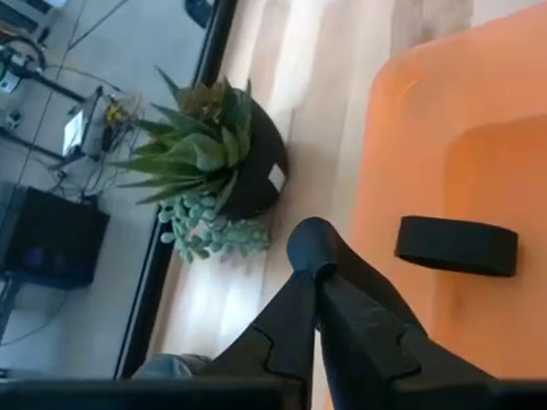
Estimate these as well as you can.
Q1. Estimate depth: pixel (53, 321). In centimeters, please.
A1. 267

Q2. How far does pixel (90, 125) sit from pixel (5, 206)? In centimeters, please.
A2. 98

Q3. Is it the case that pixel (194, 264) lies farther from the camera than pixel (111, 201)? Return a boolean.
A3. False

